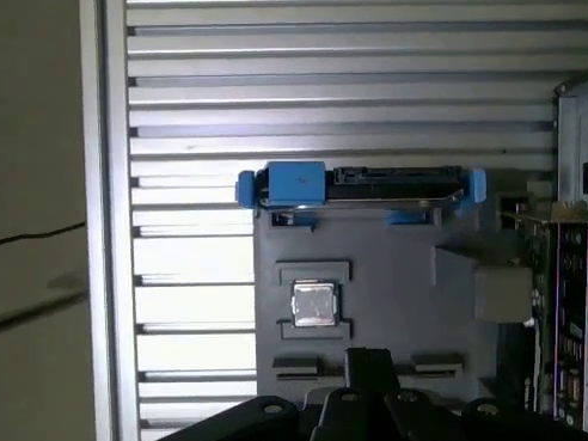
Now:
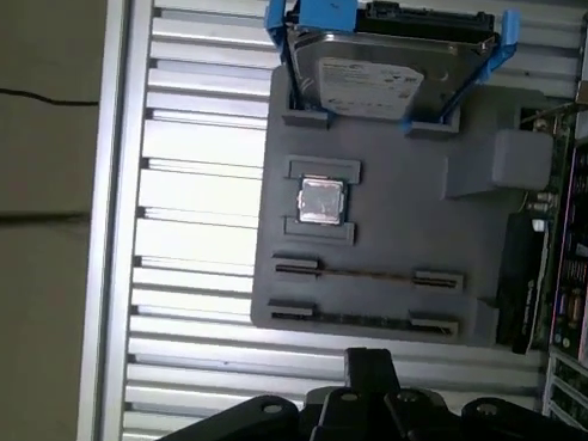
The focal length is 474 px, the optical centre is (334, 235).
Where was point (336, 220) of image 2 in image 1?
[331, 321]
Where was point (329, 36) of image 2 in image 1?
[301, 206]
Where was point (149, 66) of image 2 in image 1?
[132, 185]
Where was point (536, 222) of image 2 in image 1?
[526, 321]
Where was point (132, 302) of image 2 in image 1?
[141, 417]
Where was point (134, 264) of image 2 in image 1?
[139, 380]
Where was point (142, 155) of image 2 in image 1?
[135, 274]
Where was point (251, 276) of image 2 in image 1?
[254, 379]
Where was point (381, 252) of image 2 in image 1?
[379, 345]
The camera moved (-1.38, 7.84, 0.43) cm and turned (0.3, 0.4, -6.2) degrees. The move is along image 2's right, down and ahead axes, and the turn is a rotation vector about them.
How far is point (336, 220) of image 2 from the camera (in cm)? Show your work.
Same point in image 1: (331, 321)
Lens distortion: small
With the camera's turn undone = (331, 321) rotated by (-0.3, -0.4, 6.2) degrees = (318, 323)
Parallax in y = 323 - 220 = 103 px
Pixels from centre = 323 - 235 = 88 px
Depth = (focal length × move down - pixels from centre × move ahead) / parallax = (474 × 7.84 - 88 × 0.43) / 103 = (3716.16 - 37.84) / 103 = 3678.32 / 103 = 35.7 cm
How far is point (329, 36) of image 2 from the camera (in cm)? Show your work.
Same point in image 1: (301, 206)
Lens distortion: small
With the camera's turn undone = (301, 206) rotated by (-0.3, -0.4, 6.2) degrees = (301, 205)
Parallax in y = 205 - 36 = 169 px
Pixels from centre = 205 - 235 = -30 px
Depth = (focal length × move down - pixels from centre × move ahead) / parallax = (474 × 7.84 - (-30) × 0.43) / 169 = (3716.16 - (-12.9)) / 169 = 3729.06 / 169 = 22.1 cm
